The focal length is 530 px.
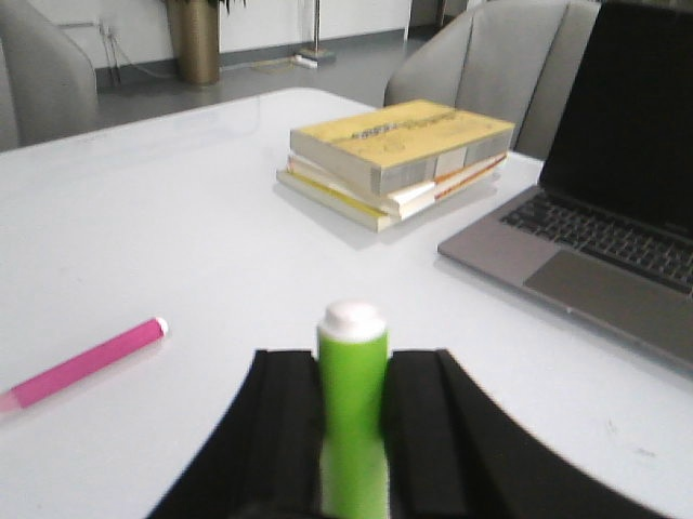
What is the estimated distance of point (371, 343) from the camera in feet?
0.347

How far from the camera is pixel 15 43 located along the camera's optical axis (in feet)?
2.419

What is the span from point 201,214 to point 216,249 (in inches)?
2.65

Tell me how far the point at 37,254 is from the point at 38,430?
0.642 feet

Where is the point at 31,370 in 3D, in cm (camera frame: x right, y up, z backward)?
(-20.0, -7.9, -34.6)

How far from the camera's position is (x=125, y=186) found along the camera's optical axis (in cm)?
57.1

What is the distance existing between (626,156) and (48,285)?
552 mm

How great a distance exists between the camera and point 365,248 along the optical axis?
19.55 inches

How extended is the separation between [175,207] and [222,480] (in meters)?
0.492

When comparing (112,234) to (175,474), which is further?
(112,234)

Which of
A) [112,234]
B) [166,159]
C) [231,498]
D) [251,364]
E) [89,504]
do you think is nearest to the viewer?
[231,498]

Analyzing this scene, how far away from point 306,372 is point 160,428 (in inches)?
9.58

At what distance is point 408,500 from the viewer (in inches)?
3.16

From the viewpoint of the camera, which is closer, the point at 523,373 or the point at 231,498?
the point at 231,498

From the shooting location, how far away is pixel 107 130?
70.2 centimetres

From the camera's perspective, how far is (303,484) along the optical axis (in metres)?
0.079

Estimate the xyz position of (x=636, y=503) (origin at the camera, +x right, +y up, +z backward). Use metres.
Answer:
(0.038, -0.033, -0.069)

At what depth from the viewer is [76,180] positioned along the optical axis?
576mm

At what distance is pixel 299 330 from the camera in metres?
0.394

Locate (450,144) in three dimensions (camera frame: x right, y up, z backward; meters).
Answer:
(0.110, 0.105, -0.547)

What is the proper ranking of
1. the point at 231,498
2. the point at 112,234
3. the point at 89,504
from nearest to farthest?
the point at 231,498
the point at 89,504
the point at 112,234

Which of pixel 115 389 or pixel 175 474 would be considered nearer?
pixel 175 474

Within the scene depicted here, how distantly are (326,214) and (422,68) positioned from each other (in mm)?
553
